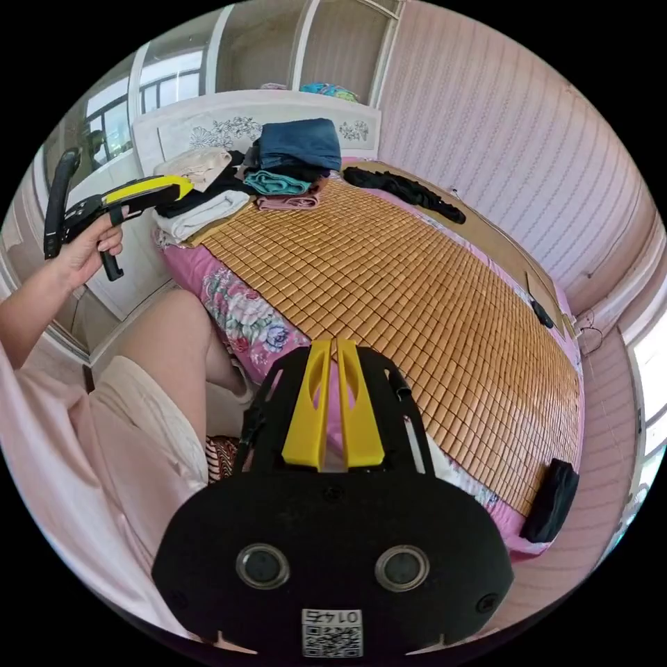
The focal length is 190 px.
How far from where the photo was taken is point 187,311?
33.4 centimetres

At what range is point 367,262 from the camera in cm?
50.3

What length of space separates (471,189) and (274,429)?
1988 millimetres

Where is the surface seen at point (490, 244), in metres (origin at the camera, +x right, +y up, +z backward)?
(0.885, 0.542, -0.818)

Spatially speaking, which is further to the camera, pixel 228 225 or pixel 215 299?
pixel 228 225

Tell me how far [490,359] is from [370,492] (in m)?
0.548

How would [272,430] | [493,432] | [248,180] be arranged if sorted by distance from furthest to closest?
[248,180]
[493,432]
[272,430]

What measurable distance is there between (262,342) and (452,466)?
445mm

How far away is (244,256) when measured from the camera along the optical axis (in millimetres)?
451

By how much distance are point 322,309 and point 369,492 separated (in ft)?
1.243

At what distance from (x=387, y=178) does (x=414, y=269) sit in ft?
2.388

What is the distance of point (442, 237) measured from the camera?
68.9 cm

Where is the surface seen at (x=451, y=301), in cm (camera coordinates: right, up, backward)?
(32.9, 10.9, -49.1)

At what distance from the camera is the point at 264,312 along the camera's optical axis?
1.263ft

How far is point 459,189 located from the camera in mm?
1133

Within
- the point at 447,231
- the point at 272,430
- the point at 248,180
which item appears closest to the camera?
the point at 272,430

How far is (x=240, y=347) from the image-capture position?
0.373 m

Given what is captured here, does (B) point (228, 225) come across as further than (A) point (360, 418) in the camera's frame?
Yes

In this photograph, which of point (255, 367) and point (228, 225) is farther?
point (228, 225)

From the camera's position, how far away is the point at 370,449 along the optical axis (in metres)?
0.060

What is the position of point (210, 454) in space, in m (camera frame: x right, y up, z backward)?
(-0.227, -0.206, -0.276)

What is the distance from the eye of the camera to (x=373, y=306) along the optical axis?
0.431 m

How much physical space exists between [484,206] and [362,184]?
1.175m
